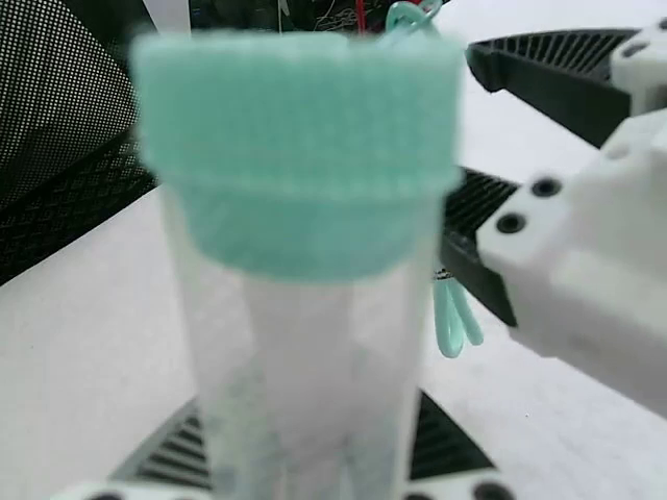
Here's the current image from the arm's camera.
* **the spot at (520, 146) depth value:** 32.1cm
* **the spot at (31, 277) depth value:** 33.0cm
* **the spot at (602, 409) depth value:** 20.9cm
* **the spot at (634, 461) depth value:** 19.3cm
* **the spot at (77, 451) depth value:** 24.7cm
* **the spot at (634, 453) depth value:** 19.5cm
